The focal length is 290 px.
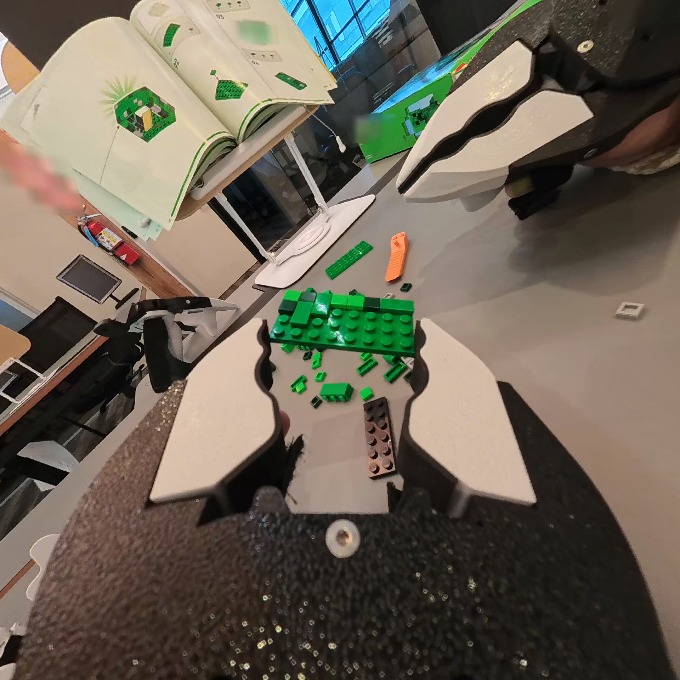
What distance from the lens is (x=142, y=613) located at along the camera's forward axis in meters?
0.041

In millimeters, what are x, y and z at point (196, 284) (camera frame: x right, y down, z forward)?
(-1787, -691, 3558)

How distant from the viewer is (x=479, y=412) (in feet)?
0.259

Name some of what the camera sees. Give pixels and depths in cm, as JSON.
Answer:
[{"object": "long green plate", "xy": [349, 259], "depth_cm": 36.1}, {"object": "orange brick separator", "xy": [396, 257], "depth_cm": 29.1}, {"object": "grey table", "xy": [551, 368], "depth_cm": 14.3}, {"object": "green box", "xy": [412, 117], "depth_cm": 49.7}, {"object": "dark brown plate", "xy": [379, 437], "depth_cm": 16.5}, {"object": "green studded plate", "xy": [346, 331], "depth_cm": 13.0}]

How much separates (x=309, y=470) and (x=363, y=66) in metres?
4.760

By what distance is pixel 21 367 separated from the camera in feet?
4.842

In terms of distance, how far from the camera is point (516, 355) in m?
0.157

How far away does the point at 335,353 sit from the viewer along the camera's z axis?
0.823 feet

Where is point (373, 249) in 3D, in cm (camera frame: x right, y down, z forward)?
(4.1, -11.1, 34.9)

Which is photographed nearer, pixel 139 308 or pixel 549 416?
pixel 549 416

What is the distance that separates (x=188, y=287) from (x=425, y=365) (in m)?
3.883

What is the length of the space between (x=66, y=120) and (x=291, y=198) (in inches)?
143.92

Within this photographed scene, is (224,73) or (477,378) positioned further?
(224,73)

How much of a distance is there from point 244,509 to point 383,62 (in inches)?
185.97

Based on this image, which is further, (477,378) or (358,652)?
(477,378)

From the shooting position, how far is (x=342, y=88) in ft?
11.752

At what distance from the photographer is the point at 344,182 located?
330.4 cm

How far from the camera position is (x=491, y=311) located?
18.7 centimetres
